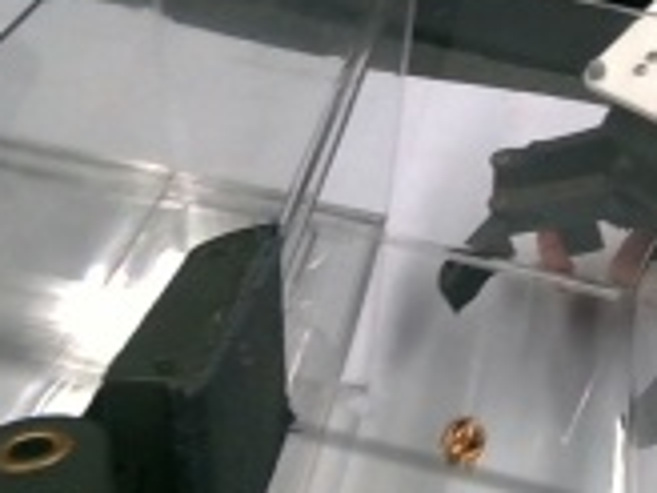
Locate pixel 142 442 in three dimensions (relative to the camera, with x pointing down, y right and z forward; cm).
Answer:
(1.6, -1.5, 7.3)

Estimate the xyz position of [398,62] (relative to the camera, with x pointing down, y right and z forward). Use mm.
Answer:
(-54, 21, 256)

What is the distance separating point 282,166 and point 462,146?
0.06 m

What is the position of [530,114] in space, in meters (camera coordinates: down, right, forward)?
(-0.042, 0.064, 0.269)

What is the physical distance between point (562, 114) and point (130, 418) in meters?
0.22

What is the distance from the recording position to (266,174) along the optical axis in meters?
0.30

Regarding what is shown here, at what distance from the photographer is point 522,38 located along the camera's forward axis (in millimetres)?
241

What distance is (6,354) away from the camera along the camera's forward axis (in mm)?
124

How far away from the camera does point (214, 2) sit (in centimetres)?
24.6

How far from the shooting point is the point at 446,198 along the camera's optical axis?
0.31 meters

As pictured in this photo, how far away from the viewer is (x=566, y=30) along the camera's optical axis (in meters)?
0.24

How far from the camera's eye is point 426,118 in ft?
0.91

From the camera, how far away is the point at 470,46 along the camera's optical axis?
0.812 ft

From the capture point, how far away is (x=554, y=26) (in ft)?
0.77
